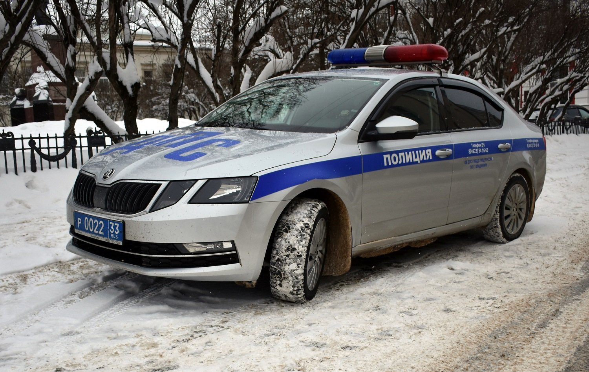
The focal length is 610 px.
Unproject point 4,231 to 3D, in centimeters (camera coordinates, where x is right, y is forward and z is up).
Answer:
(-302, 641, -48)

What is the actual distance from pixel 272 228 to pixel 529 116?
23.5 m

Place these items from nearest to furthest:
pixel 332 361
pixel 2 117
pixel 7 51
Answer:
pixel 332 361 → pixel 7 51 → pixel 2 117

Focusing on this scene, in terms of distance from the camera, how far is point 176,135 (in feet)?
15.4

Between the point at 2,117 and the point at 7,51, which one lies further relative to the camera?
the point at 2,117

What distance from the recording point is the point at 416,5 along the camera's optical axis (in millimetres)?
19844

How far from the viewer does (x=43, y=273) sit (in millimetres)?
4766

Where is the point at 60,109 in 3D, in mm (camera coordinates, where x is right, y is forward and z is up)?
(-9488, 24891, 3102)

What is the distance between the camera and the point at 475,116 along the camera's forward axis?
568 centimetres

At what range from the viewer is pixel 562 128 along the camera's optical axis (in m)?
25.5

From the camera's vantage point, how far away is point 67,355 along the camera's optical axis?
3199 mm

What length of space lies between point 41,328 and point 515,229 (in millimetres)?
4547

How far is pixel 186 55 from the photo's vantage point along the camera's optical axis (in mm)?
12383

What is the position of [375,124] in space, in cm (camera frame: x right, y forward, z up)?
(60, 455, 46)

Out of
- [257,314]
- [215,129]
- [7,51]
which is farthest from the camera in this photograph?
[7,51]

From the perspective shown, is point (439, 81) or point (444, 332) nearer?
point (444, 332)

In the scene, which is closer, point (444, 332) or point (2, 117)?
point (444, 332)

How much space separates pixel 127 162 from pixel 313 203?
1242 mm

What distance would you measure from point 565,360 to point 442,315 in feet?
2.72

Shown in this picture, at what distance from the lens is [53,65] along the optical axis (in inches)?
482

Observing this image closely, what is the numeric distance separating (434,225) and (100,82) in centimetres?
3371

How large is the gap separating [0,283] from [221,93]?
9126 mm

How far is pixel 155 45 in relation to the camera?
16469mm
